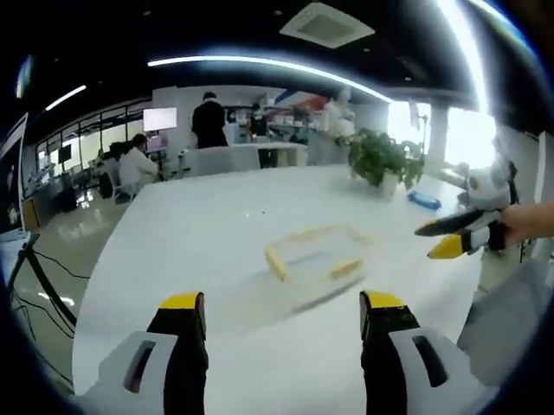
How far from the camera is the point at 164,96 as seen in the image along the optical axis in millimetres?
3112

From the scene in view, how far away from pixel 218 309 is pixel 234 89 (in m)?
4.842

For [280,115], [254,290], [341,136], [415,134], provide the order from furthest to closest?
[280,115], [415,134], [341,136], [254,290]

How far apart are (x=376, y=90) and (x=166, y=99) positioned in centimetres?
539.9

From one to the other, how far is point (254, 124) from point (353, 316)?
4.483 m

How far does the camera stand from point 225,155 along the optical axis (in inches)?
41.13

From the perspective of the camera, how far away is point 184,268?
1.097 feet

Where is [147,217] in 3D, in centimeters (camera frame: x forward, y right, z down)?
(54.9, -50.0, 3.0)

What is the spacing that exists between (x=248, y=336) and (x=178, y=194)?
2.556ft

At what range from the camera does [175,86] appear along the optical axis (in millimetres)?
3119

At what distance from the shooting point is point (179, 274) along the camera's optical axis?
31.6 centimetres

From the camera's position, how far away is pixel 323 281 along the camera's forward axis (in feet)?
1.051

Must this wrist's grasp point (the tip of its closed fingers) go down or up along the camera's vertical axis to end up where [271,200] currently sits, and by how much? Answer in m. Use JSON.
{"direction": "up", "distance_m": 0.086}

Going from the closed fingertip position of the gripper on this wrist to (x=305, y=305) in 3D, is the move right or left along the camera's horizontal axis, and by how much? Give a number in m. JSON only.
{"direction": "right", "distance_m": 0.040}

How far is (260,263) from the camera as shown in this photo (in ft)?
1.206

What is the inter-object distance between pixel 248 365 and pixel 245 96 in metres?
4.925

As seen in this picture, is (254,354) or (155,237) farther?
(155,237)

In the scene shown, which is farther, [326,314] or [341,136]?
[341,136]

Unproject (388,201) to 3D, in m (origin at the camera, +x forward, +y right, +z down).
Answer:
(0.740, 0.483, -0.038)

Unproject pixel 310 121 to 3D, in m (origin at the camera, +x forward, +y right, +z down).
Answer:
(4.315, 0.721, -2.261)

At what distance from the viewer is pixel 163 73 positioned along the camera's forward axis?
250.2 cm

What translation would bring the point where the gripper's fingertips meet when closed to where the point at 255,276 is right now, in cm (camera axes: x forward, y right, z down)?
(20.7, -4.8, 7.7)

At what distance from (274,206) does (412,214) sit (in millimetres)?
550

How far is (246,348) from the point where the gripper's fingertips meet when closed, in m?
0.159

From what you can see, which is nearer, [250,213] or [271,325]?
[271,325]

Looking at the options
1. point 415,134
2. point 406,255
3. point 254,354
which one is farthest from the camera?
point 415,134

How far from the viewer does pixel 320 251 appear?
16.10 inches
